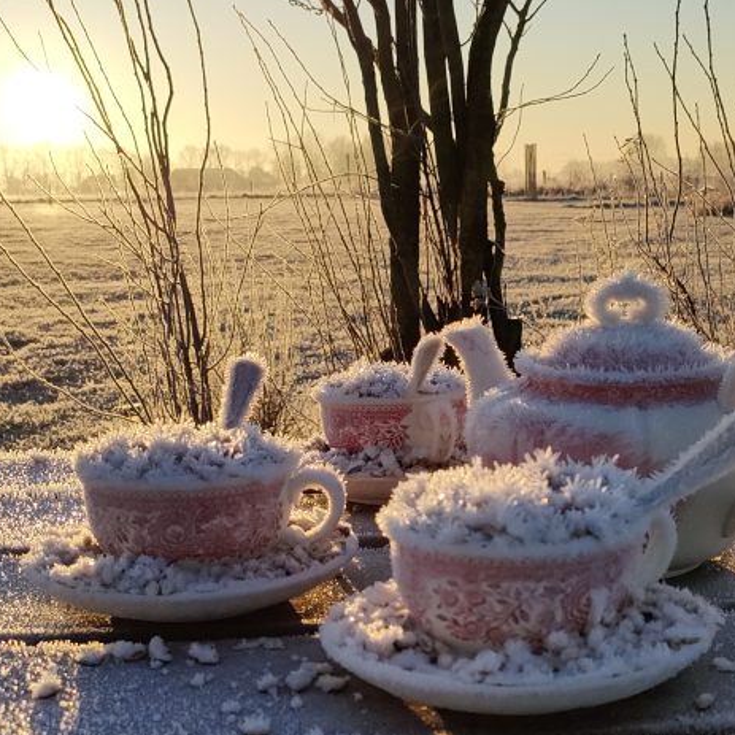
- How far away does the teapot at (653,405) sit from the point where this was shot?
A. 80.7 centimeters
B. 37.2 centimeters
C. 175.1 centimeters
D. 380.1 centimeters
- A. 80.7 centimeters
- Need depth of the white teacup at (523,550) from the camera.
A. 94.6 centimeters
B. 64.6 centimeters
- B. 64.6 centimeters
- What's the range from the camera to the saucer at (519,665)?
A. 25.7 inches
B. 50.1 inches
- A. 25.7 inches
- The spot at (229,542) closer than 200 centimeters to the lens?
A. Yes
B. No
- A. Yes
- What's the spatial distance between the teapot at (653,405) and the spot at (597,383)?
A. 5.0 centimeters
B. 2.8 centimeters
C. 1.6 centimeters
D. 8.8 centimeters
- B. 2.8 centimeters
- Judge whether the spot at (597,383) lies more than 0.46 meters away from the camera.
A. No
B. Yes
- B. Yes
